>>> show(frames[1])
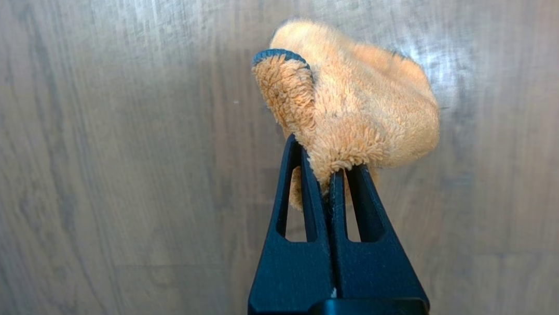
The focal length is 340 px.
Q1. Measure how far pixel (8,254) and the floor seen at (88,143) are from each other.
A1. 0.174 m

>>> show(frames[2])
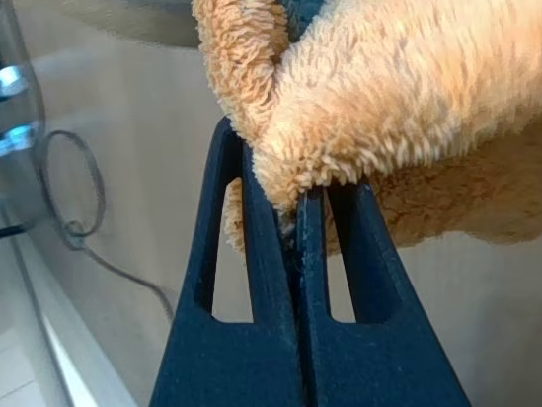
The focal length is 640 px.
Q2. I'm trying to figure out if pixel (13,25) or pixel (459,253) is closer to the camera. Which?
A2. Pixel (459,253)

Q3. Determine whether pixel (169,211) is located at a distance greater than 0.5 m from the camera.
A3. Yep

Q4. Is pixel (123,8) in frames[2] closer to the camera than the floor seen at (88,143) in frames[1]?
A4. Yep

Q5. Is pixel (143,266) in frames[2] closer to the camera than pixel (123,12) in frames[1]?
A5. Nope

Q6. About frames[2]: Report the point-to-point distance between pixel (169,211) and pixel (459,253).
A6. 0.447 m

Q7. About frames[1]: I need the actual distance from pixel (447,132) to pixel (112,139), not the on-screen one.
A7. 0.306 m

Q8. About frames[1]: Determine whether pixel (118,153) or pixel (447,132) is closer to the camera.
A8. Pixel (447,132)

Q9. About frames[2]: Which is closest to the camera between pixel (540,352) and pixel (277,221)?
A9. Pixel (277,221)

